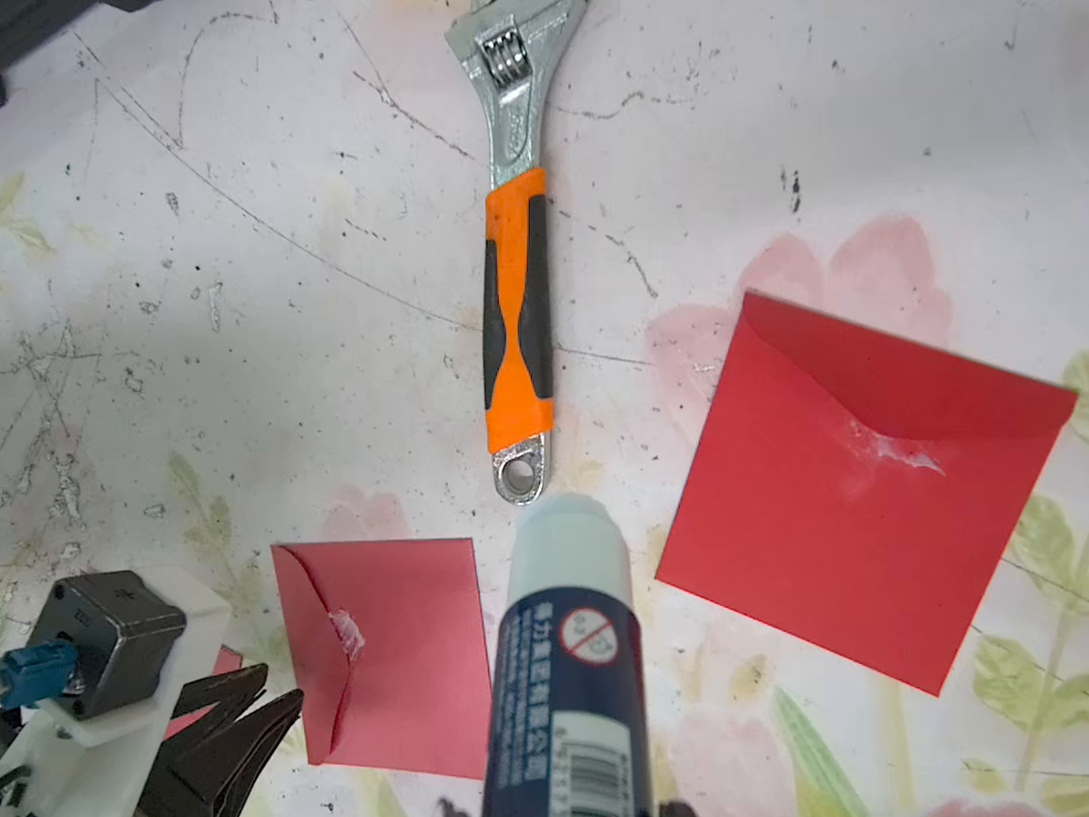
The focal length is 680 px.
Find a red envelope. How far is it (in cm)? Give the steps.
Pixel: (870, 456)
Edge pixels: (816, 643), (912, 342)
Apparent size = √((912 - 816)² + (643 - 342)²) = 316 px
True size ≈ 10.8 cm
Distance from the camera = focal length × true size / apparent size = 680 × 10.8 / 316 = 23.2 cm
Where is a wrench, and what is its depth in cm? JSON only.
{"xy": [508, 40], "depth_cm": 24.4}
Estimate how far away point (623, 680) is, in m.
0.096
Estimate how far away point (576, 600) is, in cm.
10.3
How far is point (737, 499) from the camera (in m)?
0.259
